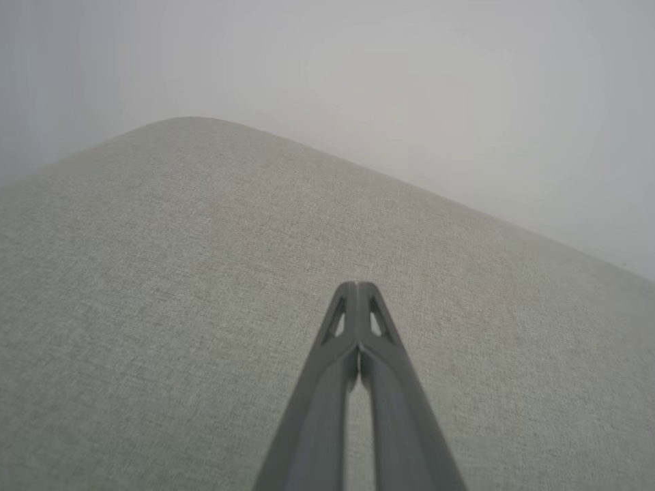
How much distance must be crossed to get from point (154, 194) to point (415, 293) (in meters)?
0.231

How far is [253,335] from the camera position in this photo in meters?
0.207

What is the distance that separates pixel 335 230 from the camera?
0.954ft

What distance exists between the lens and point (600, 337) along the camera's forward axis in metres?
0.244

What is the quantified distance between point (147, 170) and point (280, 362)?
0.232 meters

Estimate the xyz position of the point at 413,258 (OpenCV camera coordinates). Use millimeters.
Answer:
(73, 12, 279)

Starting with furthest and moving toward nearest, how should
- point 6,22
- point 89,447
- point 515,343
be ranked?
point 6,22 > point 515,343 > point 89,447

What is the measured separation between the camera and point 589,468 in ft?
0.586

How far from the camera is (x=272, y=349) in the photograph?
20.3 cm

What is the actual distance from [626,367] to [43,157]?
1.034 metres

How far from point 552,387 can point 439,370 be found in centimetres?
8.1

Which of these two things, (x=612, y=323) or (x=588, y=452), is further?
(x=612, y=323)

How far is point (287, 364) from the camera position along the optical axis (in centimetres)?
19.8

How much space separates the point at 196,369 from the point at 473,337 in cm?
17.8

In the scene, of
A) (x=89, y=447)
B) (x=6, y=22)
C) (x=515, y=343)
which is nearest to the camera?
(x=89, y=447)

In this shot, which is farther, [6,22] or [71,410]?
[6,22]

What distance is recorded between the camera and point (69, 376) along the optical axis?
0.581 ft

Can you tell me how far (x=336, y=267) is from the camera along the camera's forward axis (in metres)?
0.257

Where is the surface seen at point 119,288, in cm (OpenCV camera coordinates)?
(-12.6, 2.6, 21.7)

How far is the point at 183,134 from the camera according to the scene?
397 millimetres

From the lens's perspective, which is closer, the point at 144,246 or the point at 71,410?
the point at 71,410

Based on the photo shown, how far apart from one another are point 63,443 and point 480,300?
10.36 inches

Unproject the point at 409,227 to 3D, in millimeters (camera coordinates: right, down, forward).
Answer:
(78, -17, 312)
